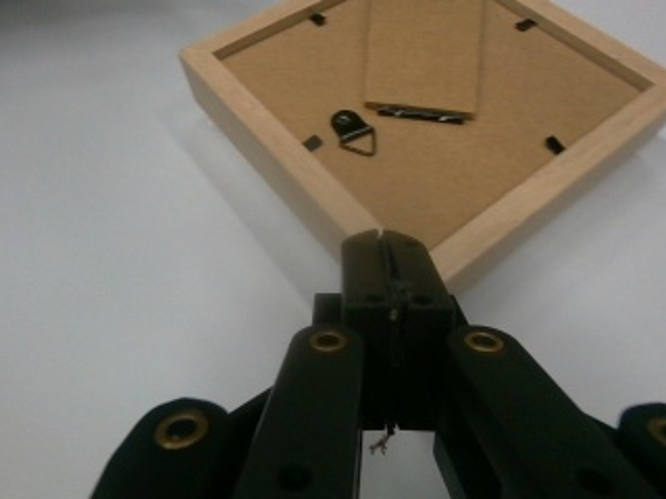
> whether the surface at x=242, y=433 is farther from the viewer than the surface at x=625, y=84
Nope
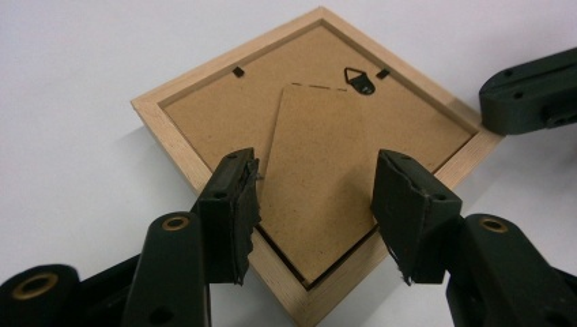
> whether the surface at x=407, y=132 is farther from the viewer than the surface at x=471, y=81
Nope
